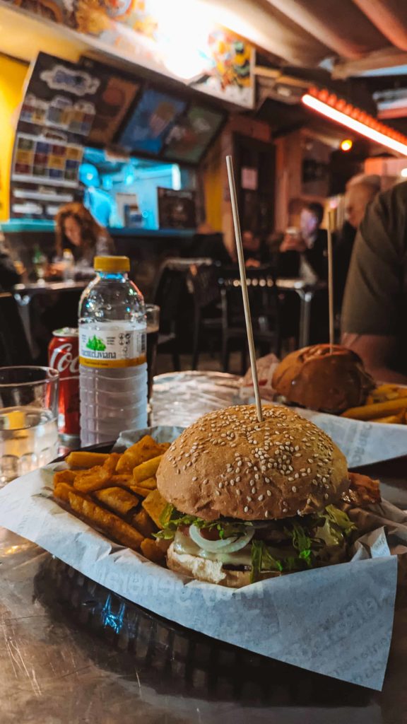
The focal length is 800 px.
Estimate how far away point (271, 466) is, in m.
0.54
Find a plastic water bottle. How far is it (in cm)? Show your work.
Pixel: (111, 353)
Edges: (108, 440), (112, 257)
Span in the image = sqrt((112 - 108)^2 + (440 - 257)^2) = 183 px
Physical span: about 17.6 cm
Depth = focal length * physical span / span in the image = 800 * 17.6 / 183 = 76.9 cm
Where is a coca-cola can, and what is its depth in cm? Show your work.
Pixel: (66, 377)
Edges: (63, 328), (69, 435)
Span in the image = sqrt((69 - 63)^2 + (435 - 328)^2) = 107 px
Physical span: about 10.6 cm
Depth = focal length * physical span / span in the image = 800 * 10.6 / 107 = 79.3 cm
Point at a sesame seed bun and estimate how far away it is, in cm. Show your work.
Pixel: (252, 465)
Edges: (157, 470), (345, 464)
Span in the image = sqrt((345 - 157)^2 + (470 - 464)^2) = 188 px
Physical span: about 12.9 cm
Depth = focal length * physical span / span in the image = 800 * 12.9 / 188 = 54.9 cm
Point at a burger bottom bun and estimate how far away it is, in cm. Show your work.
Pixel: (207, 569)
Edges: (167, 559), (278, 575)
Span in the image = sqrt((278 - 167)^2 + (575 - 559)^2) = 112 px
Physical span: about 7.6 cm
Depth = focal length * physical span / span in the image = 800 * 7.6 / 112 = 54.3 cm
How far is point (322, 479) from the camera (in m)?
0.55
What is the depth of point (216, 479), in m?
0.55
